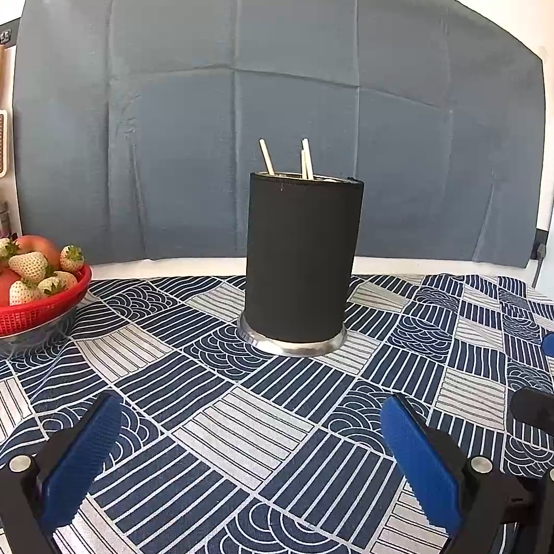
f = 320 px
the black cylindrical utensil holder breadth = 4 in
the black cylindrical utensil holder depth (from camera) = 10 in
